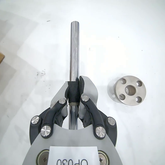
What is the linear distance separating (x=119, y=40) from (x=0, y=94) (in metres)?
0.34

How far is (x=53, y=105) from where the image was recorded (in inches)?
3.20

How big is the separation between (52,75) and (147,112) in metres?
0.23

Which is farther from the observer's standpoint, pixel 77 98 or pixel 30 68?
pixel 30 68

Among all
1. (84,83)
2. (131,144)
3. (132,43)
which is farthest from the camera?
(132,43)

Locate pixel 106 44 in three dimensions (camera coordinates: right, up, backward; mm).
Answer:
(58, 96, -191)

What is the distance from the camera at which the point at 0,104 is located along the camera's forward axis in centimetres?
17.3

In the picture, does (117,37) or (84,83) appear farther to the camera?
(117,37)

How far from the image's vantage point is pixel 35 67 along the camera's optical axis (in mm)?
186

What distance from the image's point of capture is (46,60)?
18.9 centimetres

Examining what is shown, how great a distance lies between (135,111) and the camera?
0.16 meters

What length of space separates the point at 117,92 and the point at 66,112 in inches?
4.15

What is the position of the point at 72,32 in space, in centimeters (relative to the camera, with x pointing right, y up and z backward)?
(-1.8, 8.6, -12.6)

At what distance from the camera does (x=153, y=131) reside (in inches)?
6.05

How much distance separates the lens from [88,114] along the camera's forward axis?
0.08m

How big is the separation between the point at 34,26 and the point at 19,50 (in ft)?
0.28

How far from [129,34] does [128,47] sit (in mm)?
39

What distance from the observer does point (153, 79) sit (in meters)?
0.17

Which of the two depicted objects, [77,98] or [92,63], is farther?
[92,63]

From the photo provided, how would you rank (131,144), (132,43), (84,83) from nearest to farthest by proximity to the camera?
(84,83)
(131,144)
(132,43)

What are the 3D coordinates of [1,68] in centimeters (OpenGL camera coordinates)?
(-23.4, 3.9, -18.9)

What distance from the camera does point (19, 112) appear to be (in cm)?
16.8

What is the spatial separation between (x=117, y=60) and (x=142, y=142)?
0.18 m
